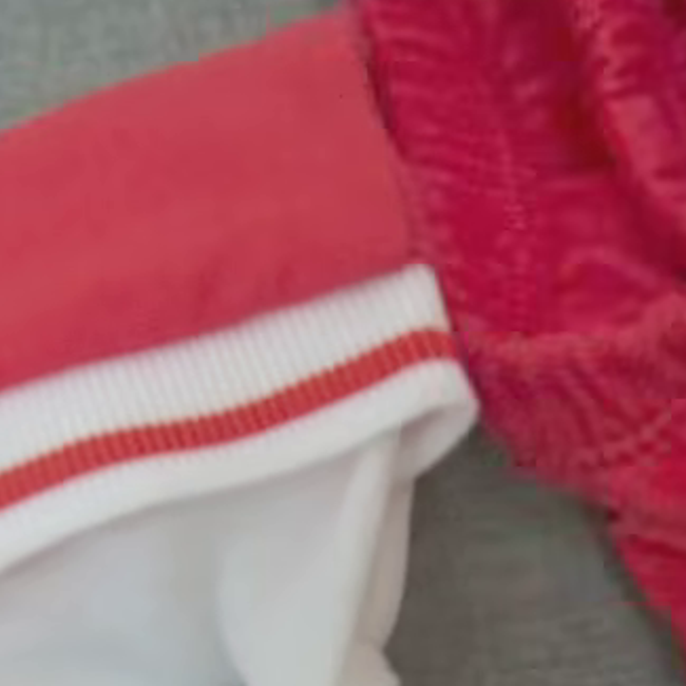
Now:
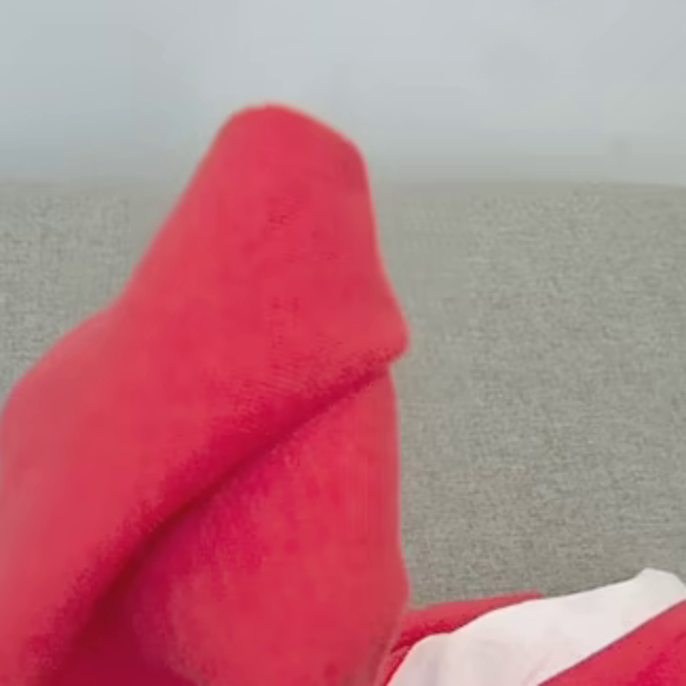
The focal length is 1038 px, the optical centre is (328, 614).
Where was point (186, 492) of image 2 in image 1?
moved
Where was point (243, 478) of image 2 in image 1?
moved
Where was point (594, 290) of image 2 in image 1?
out of view
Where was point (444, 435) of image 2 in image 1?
out of view
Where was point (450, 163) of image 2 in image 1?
out of view
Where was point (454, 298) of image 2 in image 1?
out of view
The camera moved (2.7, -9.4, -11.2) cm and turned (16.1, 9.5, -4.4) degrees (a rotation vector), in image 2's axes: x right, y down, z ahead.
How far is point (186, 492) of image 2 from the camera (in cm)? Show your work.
In image 1: it moved, so can't triangulate
Estimated depth ≈ 9.8 cm
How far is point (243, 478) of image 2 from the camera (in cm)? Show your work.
In image 1: it moved, so can't triangulate
Estimated depth ≈ 10.1 cm
